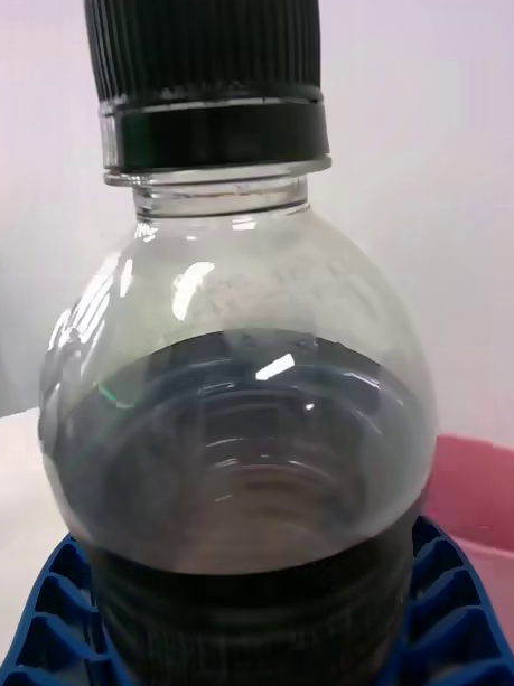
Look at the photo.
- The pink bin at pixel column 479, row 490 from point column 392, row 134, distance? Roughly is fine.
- 36 centimetres
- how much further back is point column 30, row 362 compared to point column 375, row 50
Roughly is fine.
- 63 centimetres
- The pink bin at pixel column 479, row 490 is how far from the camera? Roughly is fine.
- 39 centimetres
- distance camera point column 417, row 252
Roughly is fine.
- 47 centimetres
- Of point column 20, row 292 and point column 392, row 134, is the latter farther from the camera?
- no
